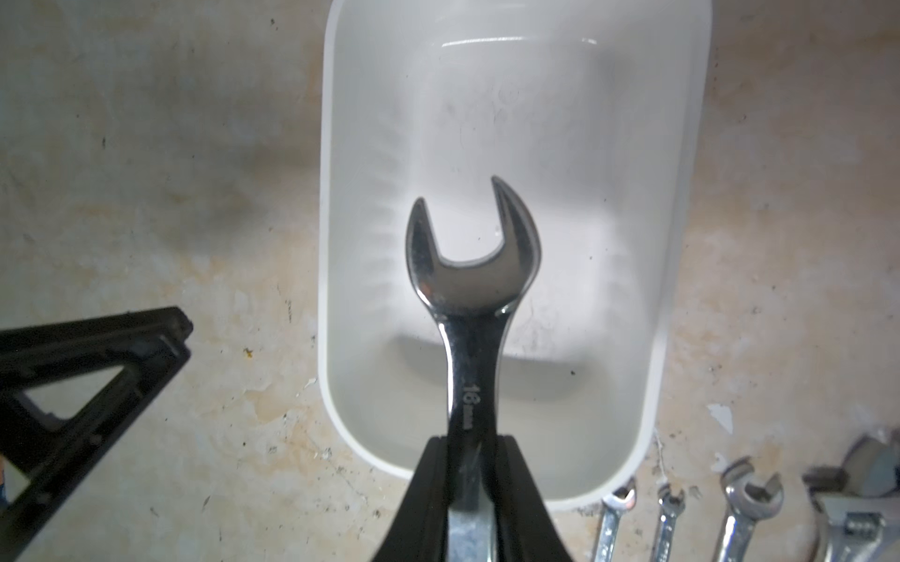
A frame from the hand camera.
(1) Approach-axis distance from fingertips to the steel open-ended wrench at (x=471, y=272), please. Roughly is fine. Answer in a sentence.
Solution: The approach depth from the fingertips to the steel open-ended wrench at (x=471, y=272) is about 1 cm.
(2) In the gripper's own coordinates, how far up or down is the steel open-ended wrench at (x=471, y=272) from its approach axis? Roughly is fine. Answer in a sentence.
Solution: The up/down offset of the steel open-ended wrench at (x=471, y=272) from the tool axis, in the gripper frame, is 5 cm up.
